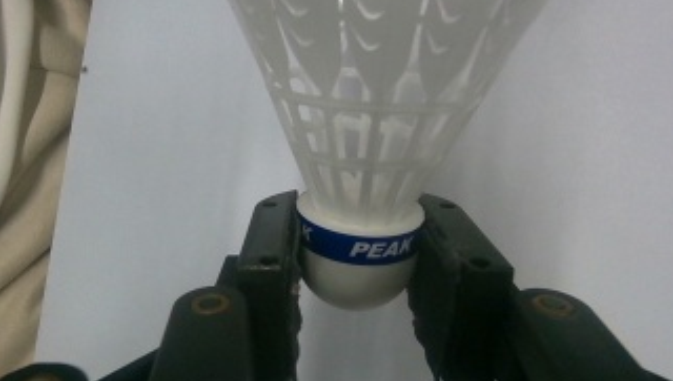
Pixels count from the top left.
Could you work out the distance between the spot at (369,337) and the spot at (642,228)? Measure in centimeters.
12.6 cm.
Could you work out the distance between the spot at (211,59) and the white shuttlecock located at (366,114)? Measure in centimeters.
13.2 cm.
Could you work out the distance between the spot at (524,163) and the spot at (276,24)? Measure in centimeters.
15.9 cm.
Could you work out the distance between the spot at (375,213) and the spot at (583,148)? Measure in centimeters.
15.9 cm.
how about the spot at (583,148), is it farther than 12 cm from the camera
Yes.
